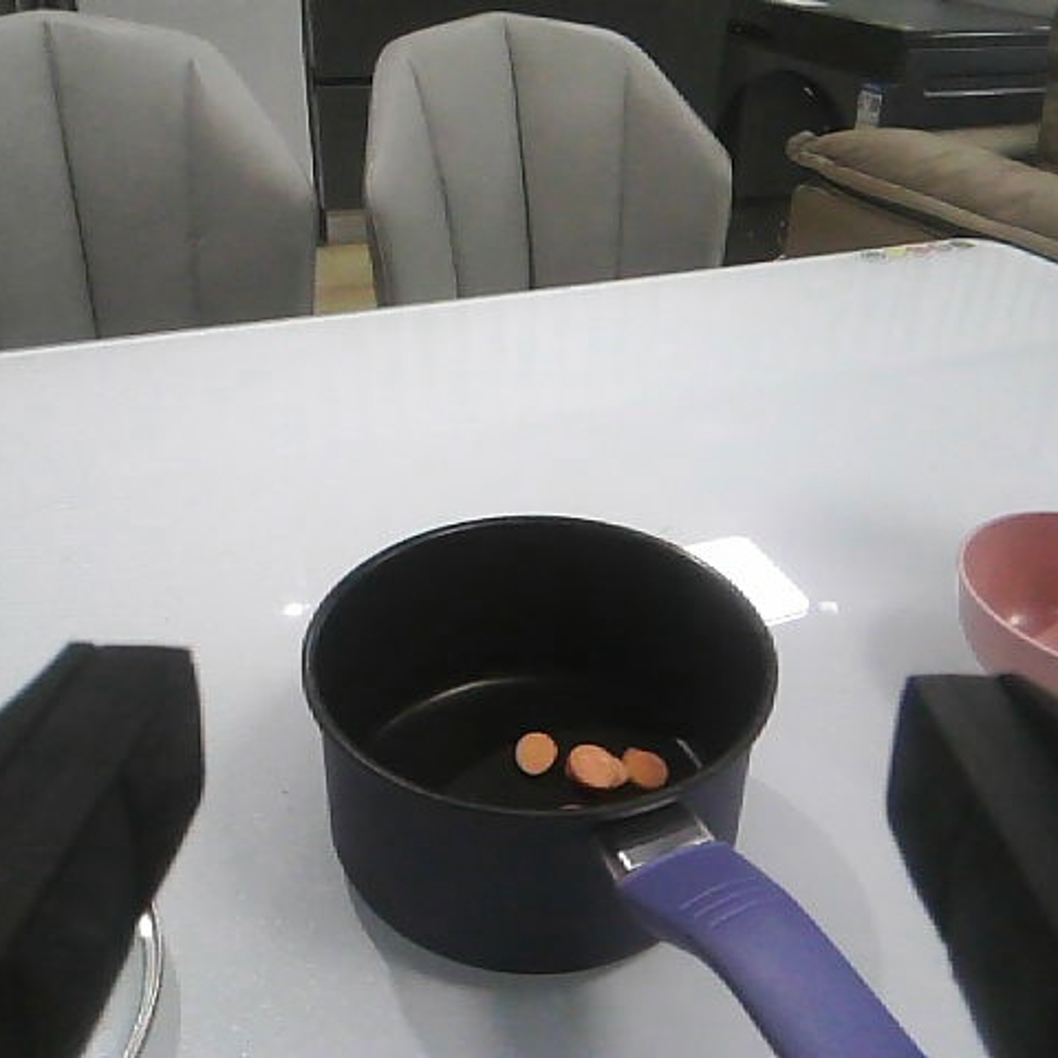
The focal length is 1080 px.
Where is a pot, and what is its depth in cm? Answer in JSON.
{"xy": [481, 633], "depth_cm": 47.0}
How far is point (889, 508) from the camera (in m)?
0.636
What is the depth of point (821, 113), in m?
1.917
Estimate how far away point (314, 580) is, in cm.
55.2
